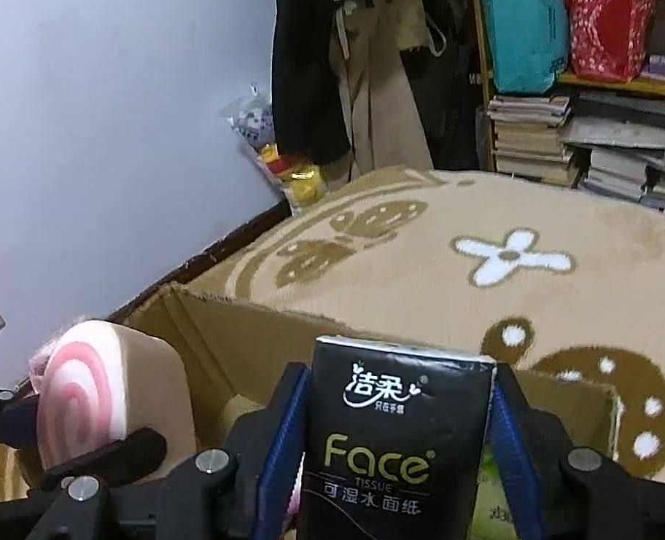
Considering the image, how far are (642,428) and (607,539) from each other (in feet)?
0.738

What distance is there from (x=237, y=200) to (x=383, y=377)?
127.7cm

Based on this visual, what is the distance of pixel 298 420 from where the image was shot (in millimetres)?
98

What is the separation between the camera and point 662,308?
0.914 feet

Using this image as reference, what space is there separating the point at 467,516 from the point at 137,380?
0.390ft

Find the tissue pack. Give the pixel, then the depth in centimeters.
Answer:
(393, 461), 9.6 centimeters

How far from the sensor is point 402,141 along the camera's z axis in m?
1.117

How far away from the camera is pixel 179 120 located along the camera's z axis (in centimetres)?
111.1

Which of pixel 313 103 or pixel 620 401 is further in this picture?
pixel 313 103

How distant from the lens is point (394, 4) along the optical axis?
0.959 meters

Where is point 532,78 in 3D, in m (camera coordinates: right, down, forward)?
(0.442, -0.438, 0.880)

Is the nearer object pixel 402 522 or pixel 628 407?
pixel 402 522

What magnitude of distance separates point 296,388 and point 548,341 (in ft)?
0.801

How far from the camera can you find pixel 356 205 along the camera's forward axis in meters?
0.561

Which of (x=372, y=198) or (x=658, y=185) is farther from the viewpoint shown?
(x=658, y=185)

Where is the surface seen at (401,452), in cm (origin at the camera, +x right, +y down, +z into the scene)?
(1.5, 4.2, 9.6)

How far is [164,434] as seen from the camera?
0.155m

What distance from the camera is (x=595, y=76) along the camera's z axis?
0.807 metres
